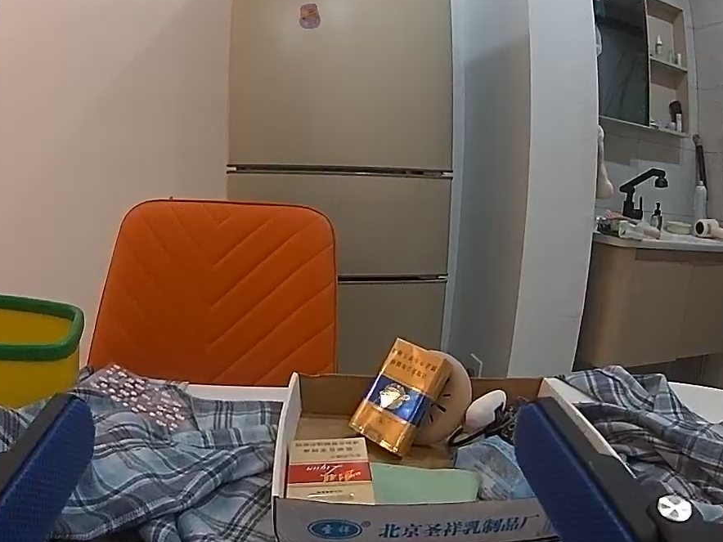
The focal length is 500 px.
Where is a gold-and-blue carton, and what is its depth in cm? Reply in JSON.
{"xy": [414, 373], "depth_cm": 38.7}
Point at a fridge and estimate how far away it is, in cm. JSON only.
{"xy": [341, 26], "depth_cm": 105.1}
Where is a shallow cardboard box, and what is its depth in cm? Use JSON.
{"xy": [323, 402], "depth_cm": 43.8}
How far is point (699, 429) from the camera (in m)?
0.32
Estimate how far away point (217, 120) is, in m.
1.55
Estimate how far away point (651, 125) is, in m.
1.60
